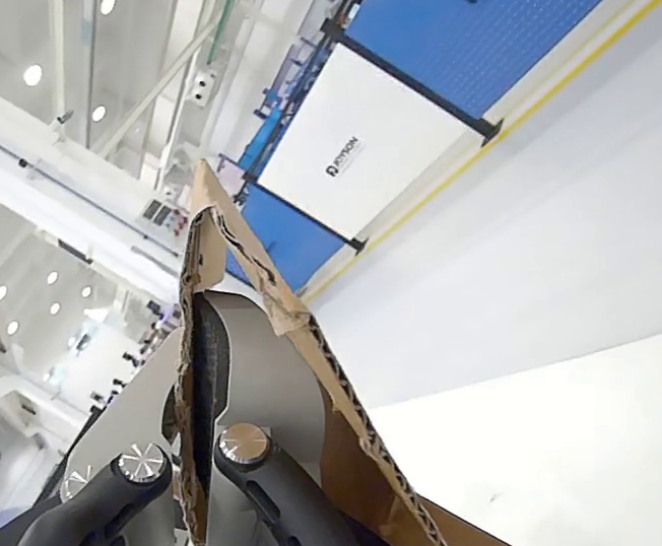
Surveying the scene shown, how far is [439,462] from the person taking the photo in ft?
1.810

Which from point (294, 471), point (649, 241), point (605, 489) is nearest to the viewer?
point (294, 471)

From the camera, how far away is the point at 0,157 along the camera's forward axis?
248.0 centimetres

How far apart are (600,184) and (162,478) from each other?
2.297 m

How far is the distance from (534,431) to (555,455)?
0.131ft

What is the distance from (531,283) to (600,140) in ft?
2.322

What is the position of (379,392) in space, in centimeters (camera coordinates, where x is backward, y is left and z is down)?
(-260.2, -22.3, 63.6)

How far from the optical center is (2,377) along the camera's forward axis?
5199mm

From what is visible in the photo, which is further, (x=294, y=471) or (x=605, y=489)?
(x=605, y=489)

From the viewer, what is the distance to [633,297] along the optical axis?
1.602 meters

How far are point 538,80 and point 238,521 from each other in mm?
3349

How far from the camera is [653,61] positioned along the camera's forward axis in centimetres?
228.2

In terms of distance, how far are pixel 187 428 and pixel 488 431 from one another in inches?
18.54

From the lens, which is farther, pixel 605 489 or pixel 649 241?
pixel 649 241

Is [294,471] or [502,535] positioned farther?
[502,535]

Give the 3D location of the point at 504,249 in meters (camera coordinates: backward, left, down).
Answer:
(-2.435, -0.755, -0.095)

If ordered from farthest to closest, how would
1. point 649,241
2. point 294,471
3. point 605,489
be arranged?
point 649,241 > point 605,489 > point 294,471

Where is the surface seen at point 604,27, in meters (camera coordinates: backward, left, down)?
(-2.696, -1.301, -1.175)

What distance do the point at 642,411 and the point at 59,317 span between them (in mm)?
6184

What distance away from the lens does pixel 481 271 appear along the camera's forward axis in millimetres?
2474

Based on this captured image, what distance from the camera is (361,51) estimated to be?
3025 mm

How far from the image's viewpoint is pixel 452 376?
84.10 inches

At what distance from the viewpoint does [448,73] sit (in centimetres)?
299.8
